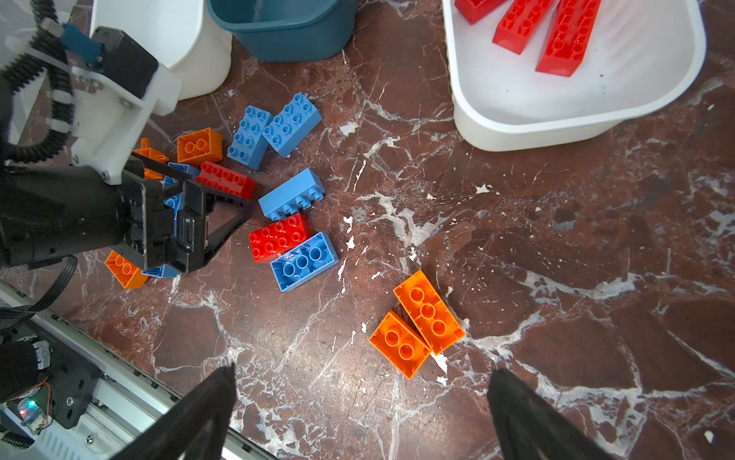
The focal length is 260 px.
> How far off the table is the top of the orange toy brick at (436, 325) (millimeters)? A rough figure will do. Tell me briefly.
Its top is 22 mm up.
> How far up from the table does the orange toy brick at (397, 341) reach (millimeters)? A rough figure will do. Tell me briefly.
It stands 23 mm high.
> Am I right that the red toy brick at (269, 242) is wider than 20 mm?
yep
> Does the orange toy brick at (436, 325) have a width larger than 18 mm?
yep
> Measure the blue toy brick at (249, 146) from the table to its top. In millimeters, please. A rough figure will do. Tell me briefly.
It's 23 mm tall.
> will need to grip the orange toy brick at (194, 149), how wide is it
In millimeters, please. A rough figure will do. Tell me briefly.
40 mm
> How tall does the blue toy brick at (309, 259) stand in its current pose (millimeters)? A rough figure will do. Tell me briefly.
I'd say 24 mm.
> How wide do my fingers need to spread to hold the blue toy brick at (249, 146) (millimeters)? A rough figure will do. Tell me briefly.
38 mm or so.
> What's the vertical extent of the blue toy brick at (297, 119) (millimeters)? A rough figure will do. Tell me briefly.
I'd say 24 mm.
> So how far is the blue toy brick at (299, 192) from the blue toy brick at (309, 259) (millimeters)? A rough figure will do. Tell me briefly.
65 mm
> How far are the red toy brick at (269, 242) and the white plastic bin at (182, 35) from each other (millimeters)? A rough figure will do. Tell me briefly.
About 330 mm apart.
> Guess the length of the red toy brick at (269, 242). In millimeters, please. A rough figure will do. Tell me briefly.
I make the red toy brick at (269, 242) about 66 mm.
